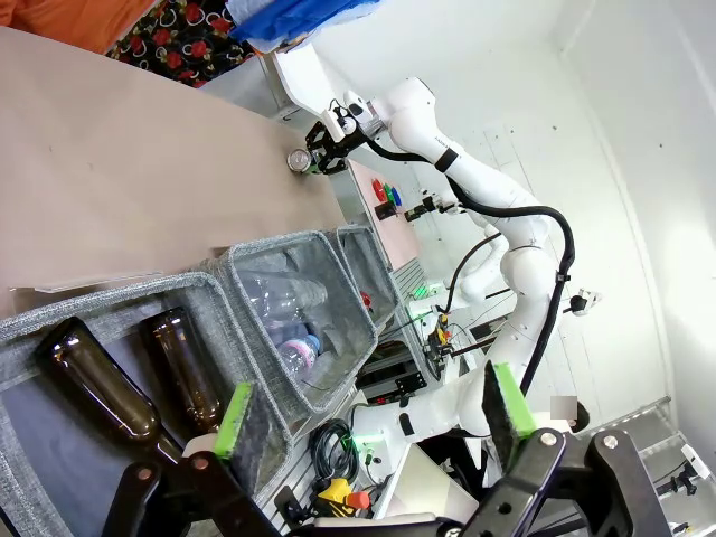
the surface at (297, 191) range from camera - 89.4 centimetres
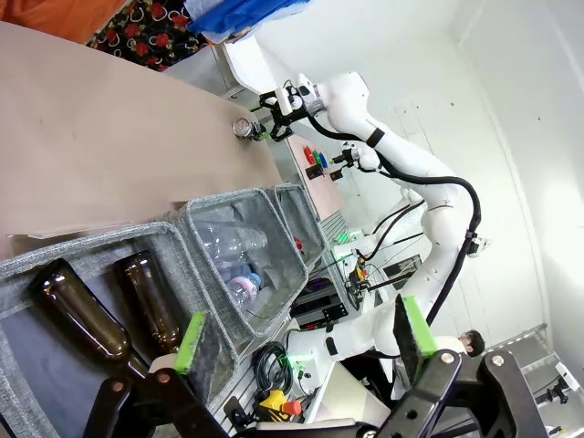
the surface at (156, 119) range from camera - 57.4 centimetres
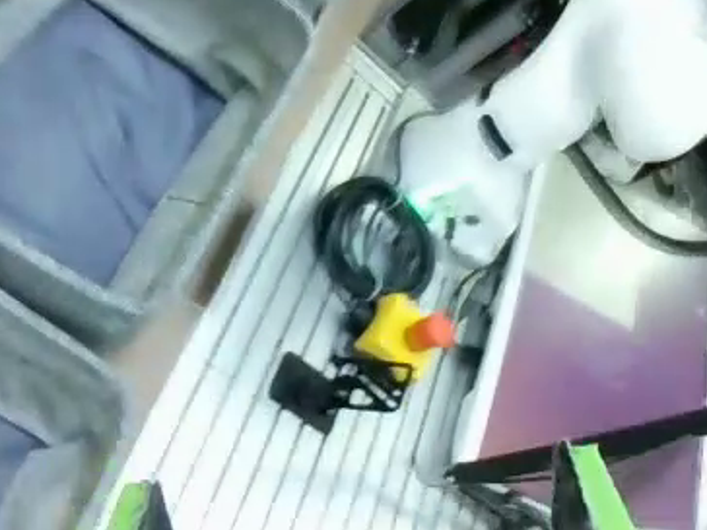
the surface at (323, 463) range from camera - 70.2 centimetres
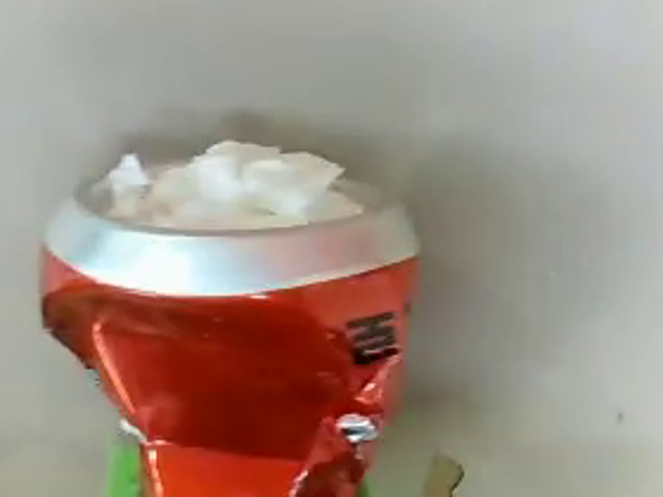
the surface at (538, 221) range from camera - 14.8 centimetres
